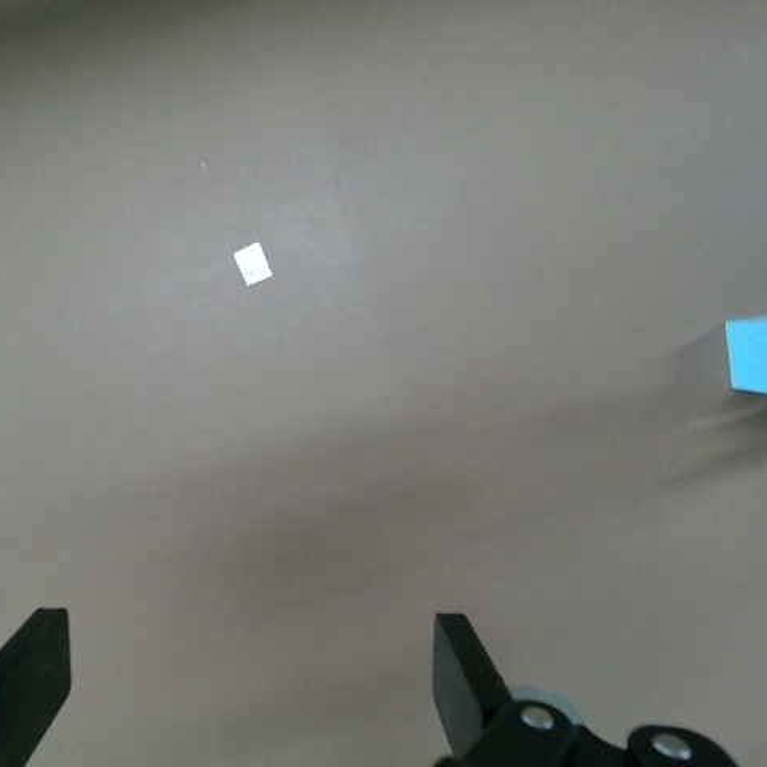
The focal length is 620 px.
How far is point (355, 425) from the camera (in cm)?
54.9
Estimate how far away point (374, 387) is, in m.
0.545
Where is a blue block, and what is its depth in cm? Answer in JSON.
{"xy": [761, 342], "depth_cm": 51.0}
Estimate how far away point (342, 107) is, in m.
0.515
